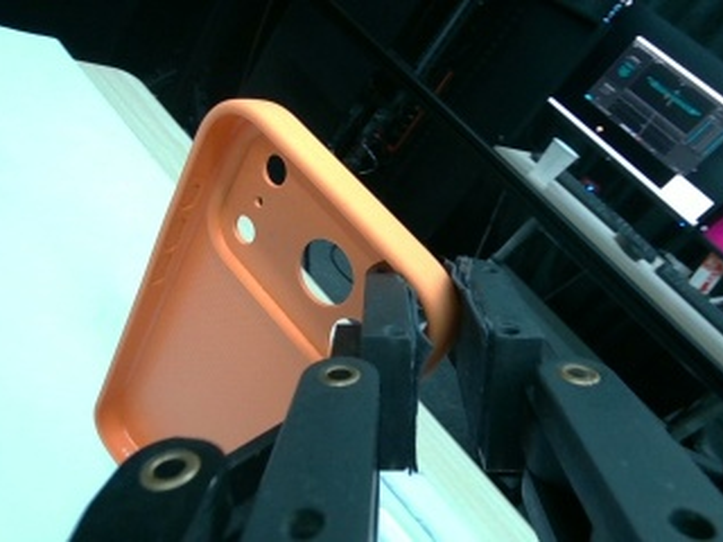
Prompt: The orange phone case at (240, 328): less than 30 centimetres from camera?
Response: Yes

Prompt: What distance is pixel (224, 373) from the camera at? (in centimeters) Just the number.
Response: 14.7

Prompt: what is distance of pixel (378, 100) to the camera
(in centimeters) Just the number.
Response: 190.6

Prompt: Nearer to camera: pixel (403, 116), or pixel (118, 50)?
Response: pixel (118, 50)

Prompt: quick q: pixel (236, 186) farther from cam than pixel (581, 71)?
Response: No

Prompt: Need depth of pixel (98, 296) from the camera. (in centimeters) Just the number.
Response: 35.7

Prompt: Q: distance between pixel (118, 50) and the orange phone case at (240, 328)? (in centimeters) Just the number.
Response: 155.8

